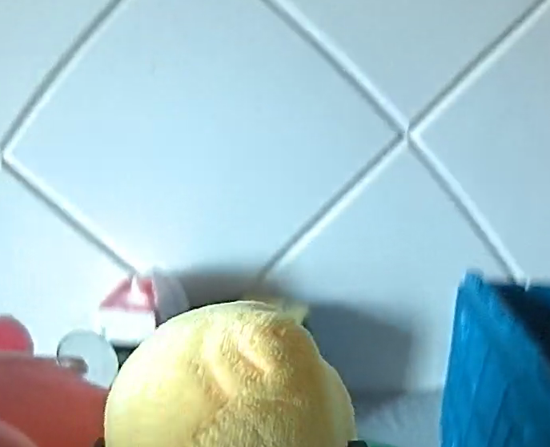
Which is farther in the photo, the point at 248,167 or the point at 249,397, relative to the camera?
the point at 248,167

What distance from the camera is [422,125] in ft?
2.309

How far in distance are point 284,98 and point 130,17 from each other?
0.792 ft

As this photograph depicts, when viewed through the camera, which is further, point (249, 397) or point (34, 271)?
point (34, 271)

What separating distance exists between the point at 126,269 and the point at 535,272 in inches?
26.99

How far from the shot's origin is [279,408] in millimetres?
96

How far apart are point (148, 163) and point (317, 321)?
0.352m

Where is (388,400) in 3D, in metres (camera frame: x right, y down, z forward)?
(0.198, 0.293, 0.785)

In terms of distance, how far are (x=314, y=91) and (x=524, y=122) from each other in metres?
0.345

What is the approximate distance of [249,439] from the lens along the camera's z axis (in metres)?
0.091

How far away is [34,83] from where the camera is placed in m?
0.625

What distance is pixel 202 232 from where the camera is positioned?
2.324 feet

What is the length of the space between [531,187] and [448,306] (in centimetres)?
24.7

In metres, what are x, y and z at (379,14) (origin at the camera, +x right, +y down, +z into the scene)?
(0.150, -0.304, 0.653)

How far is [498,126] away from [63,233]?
68.1 centimetres

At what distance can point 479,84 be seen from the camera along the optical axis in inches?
27.26

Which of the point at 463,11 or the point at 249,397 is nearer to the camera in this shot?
the point at 249,397

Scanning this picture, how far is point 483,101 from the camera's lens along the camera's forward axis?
70.0 centimetres

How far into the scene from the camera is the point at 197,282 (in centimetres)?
72.6

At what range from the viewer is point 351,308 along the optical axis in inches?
30.09

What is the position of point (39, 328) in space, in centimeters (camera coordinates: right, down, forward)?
(-37.8, 15.9, 71.6)
